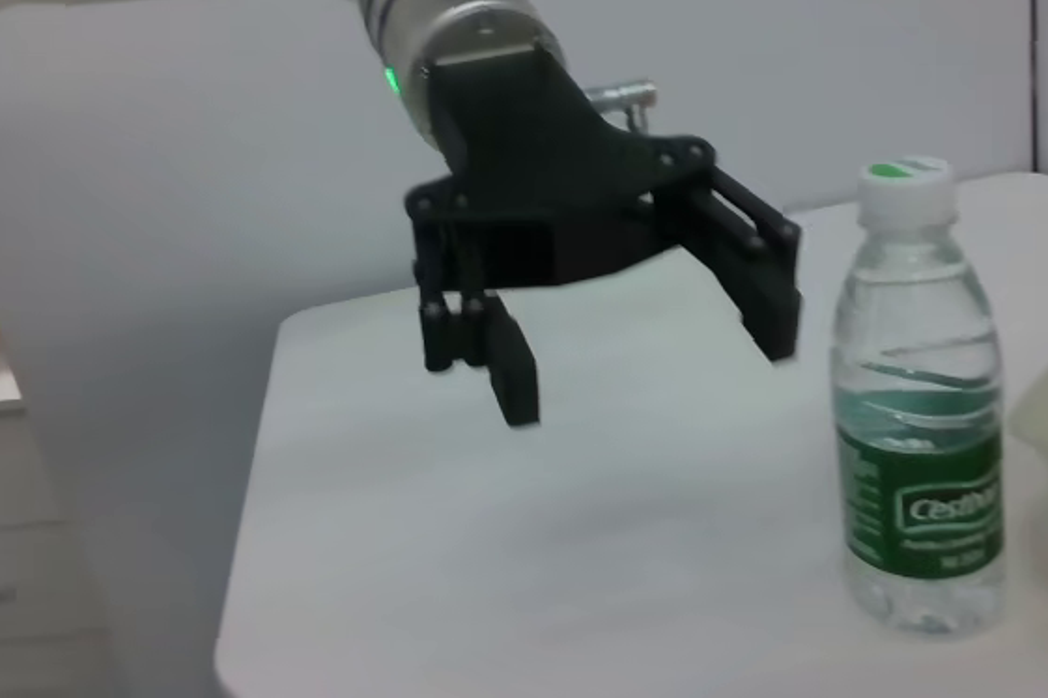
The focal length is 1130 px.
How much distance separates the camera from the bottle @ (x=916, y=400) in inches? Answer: 15.5
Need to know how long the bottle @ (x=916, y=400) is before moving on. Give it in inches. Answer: 7.1
